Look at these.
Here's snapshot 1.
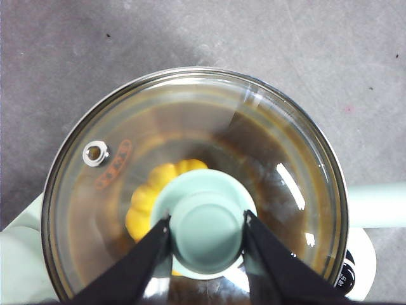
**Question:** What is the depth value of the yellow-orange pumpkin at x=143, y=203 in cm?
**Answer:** Roughly 15.5 cm.

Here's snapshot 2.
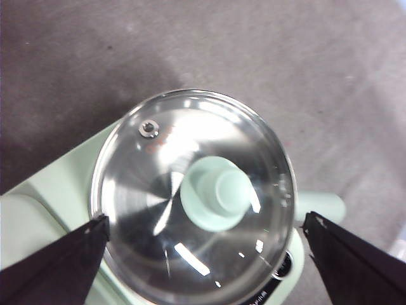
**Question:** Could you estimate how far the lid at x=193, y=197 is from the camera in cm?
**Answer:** Roughly 18.3 cm.

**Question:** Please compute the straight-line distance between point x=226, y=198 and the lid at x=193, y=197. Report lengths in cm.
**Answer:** Roughly 2.5 cm.

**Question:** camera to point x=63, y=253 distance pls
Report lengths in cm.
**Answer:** Roughly 9.1 cm.

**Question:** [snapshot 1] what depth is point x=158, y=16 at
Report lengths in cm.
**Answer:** Roughly 30.9 cm.

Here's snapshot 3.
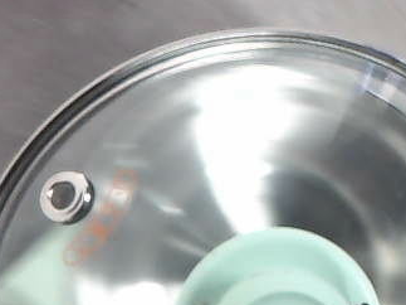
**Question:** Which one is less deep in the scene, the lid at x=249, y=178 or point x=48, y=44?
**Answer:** The lid at x=249, y=178.

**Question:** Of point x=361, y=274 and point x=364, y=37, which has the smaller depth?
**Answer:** Point x=361, y=274.

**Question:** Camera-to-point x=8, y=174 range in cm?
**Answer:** Roughly 15.9 cm.

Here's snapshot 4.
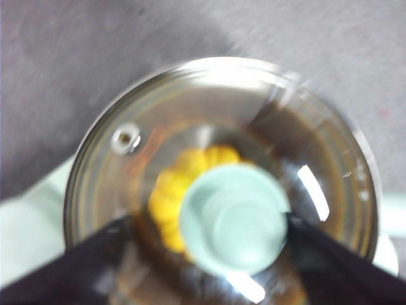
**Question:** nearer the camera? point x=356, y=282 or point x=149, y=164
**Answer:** Point x=356, y=282.

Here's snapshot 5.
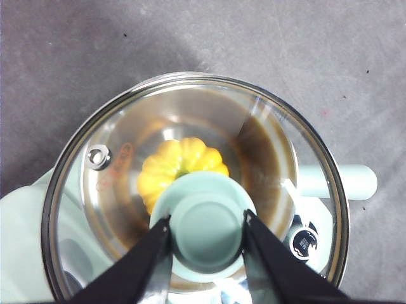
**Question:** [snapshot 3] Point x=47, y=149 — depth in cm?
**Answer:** Roughly 16.1 cm.

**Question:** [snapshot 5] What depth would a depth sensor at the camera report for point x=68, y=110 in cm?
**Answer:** Roughly 33.2 cm.

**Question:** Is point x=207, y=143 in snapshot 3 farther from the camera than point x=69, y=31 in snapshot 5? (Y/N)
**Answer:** N.

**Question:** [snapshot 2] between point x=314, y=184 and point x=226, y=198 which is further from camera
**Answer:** Point x=314, y=184.

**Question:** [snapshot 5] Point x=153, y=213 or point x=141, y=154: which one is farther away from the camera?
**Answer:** Point x=141, y=154.

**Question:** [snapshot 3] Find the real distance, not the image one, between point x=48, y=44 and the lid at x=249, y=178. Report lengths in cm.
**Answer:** Roughly 25.2 cm.

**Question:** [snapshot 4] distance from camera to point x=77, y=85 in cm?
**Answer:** Roughly 28.1 cm.

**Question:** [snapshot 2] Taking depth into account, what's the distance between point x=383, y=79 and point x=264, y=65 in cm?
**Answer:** Roughly 26.1 cm.

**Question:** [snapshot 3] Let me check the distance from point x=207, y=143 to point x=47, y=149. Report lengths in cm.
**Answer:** Roughly 4.3 cm.

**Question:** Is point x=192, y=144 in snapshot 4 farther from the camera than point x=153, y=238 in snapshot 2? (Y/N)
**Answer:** N.

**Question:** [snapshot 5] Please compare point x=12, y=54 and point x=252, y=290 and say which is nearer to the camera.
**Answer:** Point x=252, y=290.

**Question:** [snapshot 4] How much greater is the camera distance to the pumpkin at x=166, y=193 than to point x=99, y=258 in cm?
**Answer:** Roughly 7.8 cm.

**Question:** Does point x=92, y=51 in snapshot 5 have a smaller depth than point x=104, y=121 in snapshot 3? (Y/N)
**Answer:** N.

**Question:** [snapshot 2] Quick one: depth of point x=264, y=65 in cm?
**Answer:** Roughly 43.6 cm.

